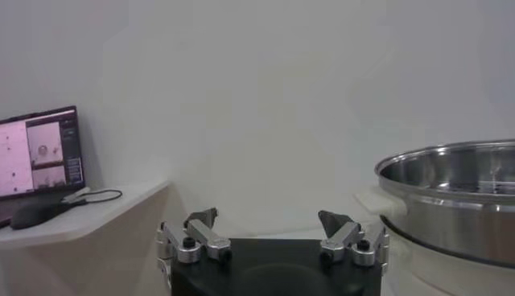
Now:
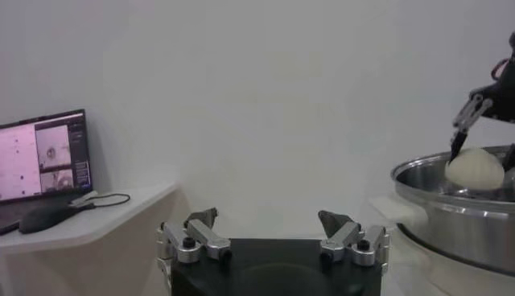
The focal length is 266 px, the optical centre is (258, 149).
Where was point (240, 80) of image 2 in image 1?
[231, 76]
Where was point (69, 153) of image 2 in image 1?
[61, 149]
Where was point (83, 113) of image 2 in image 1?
[74, 110]
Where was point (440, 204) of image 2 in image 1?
[420, 197]
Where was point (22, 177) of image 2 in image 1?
[13, 174]
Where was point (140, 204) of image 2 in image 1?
[132, 200]
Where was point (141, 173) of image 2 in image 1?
[133, 169]
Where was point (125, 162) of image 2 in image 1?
[118, 158]
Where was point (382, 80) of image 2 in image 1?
[371, 77]
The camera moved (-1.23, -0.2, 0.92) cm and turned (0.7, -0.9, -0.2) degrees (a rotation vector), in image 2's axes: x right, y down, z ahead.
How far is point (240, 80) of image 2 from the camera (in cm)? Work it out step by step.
In image 1: (231, 76)
Lens distortion: small
With the camera's turn undone = (231, 76) rotated by (-0.7, 0.9, 0.2) degrees = (236, 80)
Parallax in x = 236 - 240 = -4 px, too small to triangulate
Depth by eye ≈ 72.1 cm
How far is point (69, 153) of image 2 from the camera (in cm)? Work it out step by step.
In image 1: (61, 149)
Lens distortion: small
With the camera's turn undone = (61, 149) rotated by (-0.7, 0.9, 0.2) degrees = (67, 152)
Parallax in x = 67 - 69 = -2 px, too small to triangulate
Depth by eye ≈ 77.5 cm
